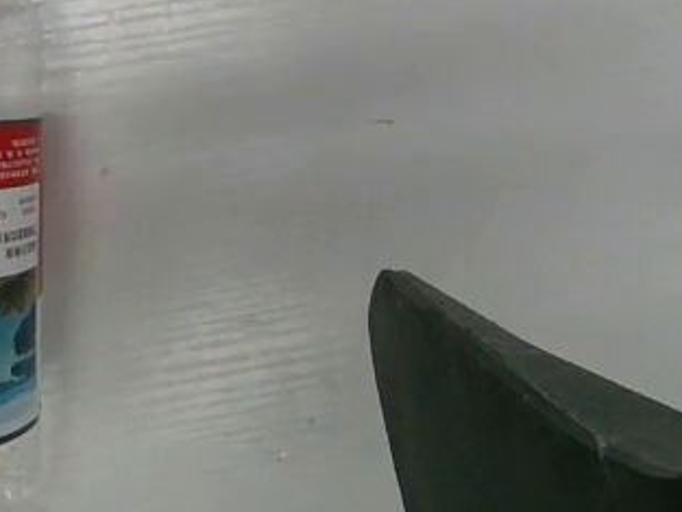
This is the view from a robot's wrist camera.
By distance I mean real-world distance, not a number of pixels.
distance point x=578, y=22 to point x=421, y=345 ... 8.7 inches.
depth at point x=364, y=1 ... 11.9 inches.
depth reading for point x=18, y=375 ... 10.3 inches.
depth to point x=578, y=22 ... 12.5 inches.
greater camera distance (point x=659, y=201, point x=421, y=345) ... Point x=659, y=201.
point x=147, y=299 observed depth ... 12.2 inches.
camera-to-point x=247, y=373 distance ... 12.6 inches.
